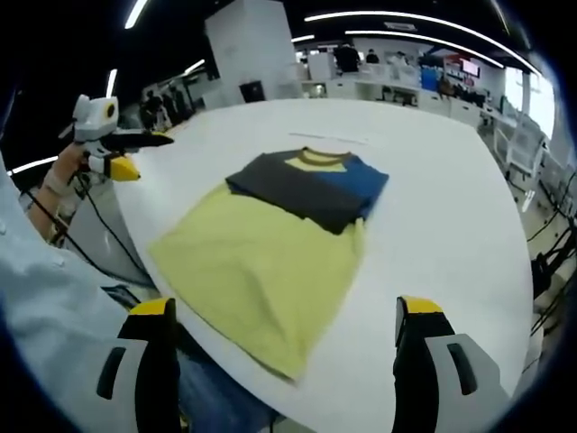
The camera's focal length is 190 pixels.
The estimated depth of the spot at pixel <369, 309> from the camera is 18.7 cm.
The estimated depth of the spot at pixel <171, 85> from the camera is 384.2 cm.
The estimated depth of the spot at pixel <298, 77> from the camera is 211.4 cm.
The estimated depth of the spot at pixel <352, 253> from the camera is 24.6 cm.
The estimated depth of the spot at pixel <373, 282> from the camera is 21.0 cm.
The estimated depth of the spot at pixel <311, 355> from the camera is 16.4 cm.
